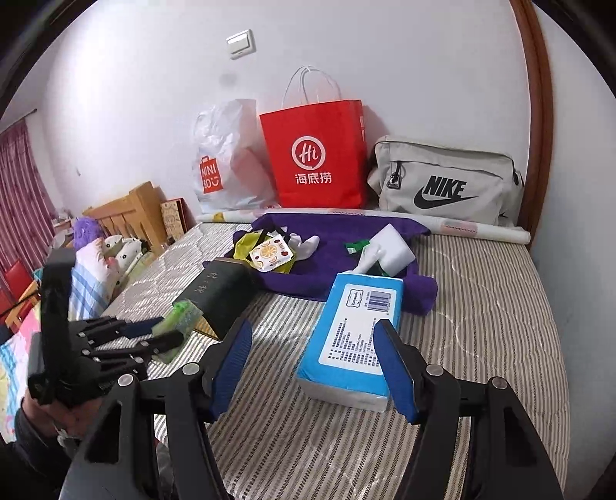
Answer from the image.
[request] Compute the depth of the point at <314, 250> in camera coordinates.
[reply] Around 17.9 inches
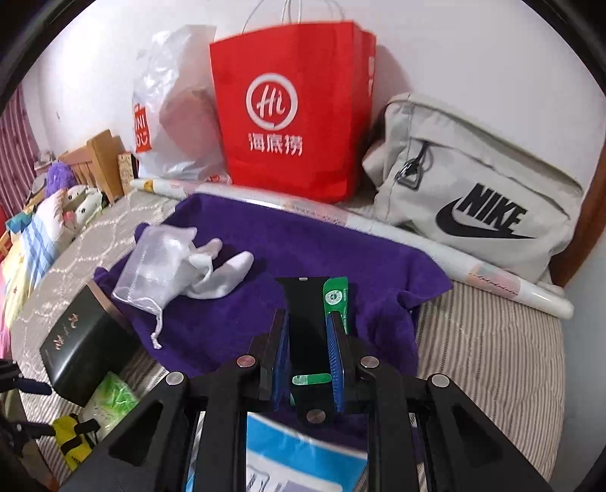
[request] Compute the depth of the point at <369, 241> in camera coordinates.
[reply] Around 9.8 inches
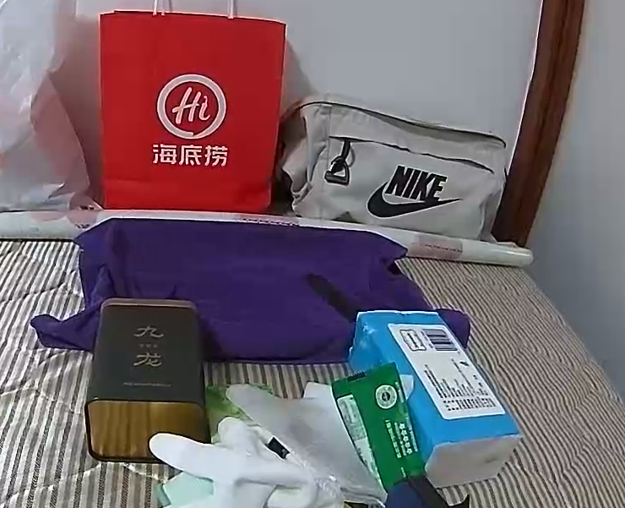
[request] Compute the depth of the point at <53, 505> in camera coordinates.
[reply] Around 11.0 inches
